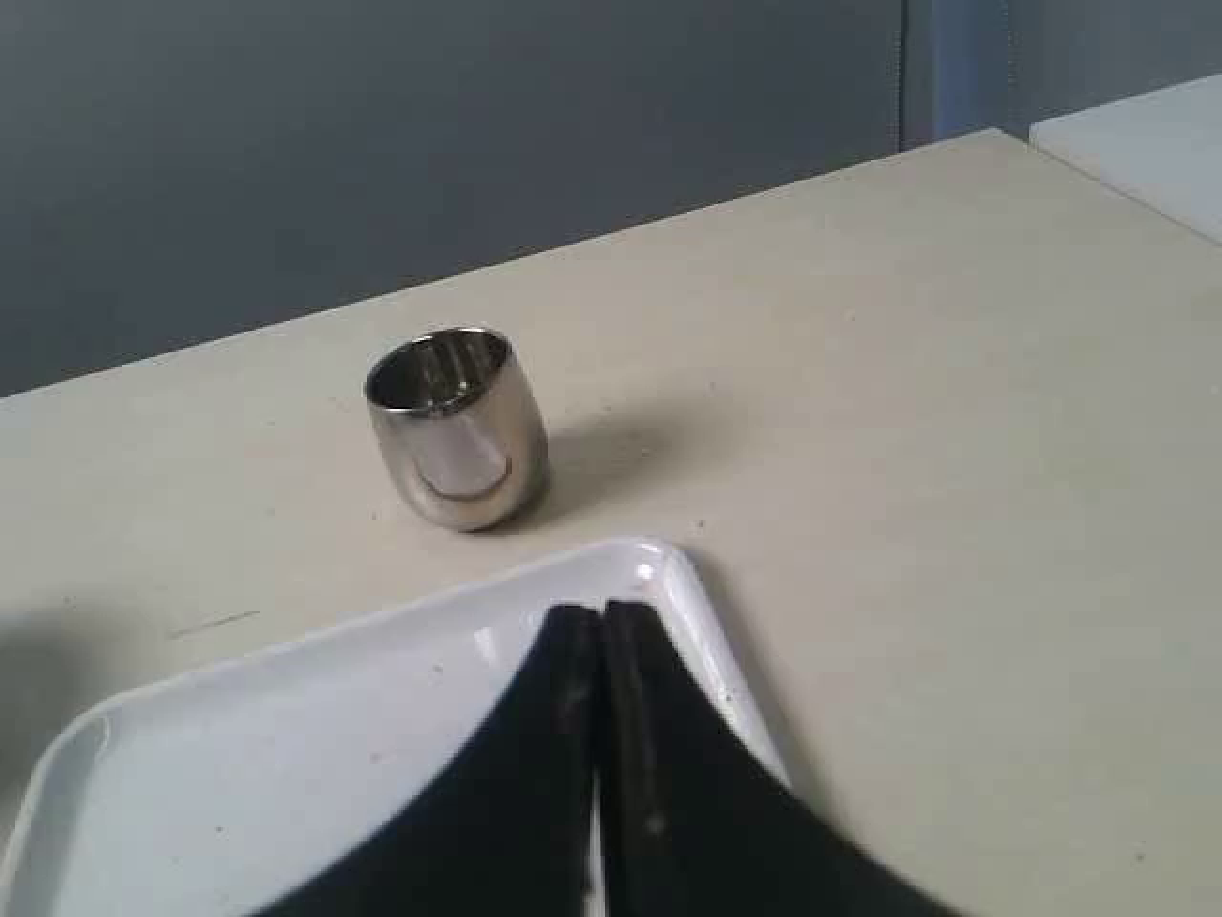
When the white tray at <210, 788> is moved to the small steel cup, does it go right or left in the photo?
right
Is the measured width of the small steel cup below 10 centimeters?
yes
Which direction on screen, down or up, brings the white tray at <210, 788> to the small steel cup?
up
